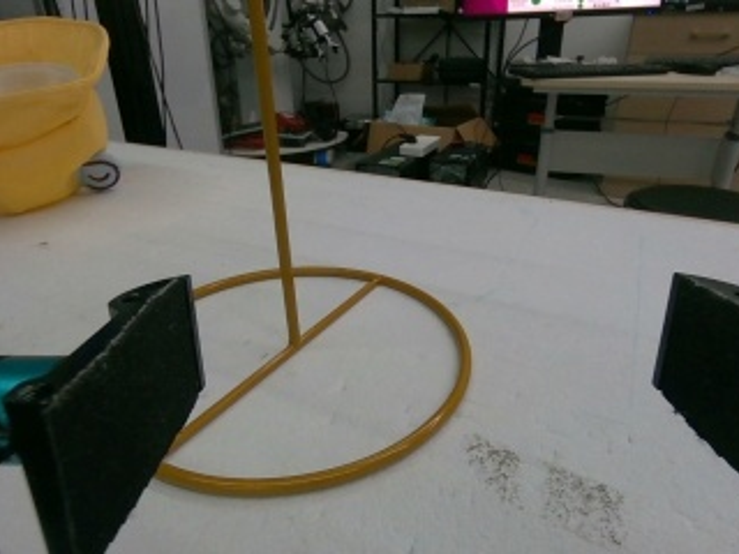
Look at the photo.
Pixel (562,402) is at a depth of 0.19 meters.
Between pixel (444,111) and pixel (165,38), the lens is nearest to pixel (165,38).
Looking at pixel (386,54) and pixel (208,211), the camera sits closer to pixel (208,211).
For pixel (580,116) versus pixel (643,148), the deeper object is pixel (580,116).
